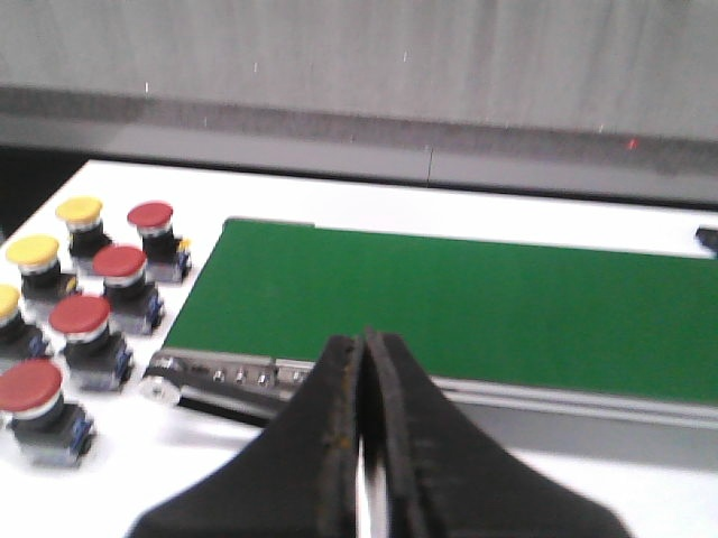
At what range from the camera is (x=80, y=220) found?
0.464 metres

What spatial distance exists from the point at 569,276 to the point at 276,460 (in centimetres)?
39.5

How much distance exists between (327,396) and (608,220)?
23.14 inches

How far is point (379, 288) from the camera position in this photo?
1.344ft

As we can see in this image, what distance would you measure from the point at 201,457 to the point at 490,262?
0.255 metres

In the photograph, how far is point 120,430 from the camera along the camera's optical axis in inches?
15.33

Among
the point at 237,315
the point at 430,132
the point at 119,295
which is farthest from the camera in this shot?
the point at 430,132

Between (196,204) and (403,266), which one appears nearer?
(403,266)

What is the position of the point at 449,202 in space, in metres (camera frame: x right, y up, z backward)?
(0.102, 0.048, -0.627)

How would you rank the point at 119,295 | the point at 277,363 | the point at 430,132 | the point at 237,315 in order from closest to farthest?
the point at 277,363, the point at 237,315, the point at 119,295, the point at 430,132

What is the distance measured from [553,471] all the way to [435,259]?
6.69 inches

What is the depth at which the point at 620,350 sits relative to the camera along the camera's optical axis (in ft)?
1.207

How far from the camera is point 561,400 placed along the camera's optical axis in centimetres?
34.4

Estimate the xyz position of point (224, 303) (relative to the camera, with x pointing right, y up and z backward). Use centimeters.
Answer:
(-9.7, -4.2, -39.5)

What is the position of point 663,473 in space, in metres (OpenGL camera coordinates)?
(0.204, -0.155, -0.373)

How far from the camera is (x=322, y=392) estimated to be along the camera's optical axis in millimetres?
92

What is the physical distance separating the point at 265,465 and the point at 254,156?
24.11 inches

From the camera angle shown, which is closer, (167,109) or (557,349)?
(557,349)

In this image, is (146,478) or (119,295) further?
(119,295)

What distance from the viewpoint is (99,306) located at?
38.1 centimetres

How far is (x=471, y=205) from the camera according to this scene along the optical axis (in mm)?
624

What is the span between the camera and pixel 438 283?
41.6 cm

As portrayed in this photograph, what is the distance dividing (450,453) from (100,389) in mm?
405
